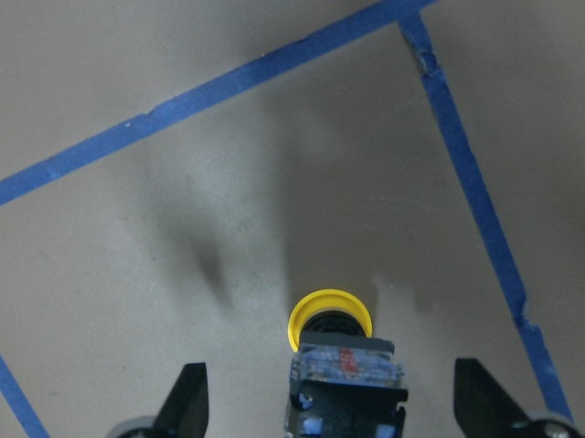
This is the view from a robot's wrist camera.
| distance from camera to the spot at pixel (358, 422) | 13.9 centimeters |
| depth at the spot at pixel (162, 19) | 18.1 centimeters |
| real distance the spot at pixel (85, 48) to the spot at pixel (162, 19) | 3.6 centimeters |
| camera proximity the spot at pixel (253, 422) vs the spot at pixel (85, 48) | the spot at pixel (85, 48) |
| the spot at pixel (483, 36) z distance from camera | 18.3 centimeters |
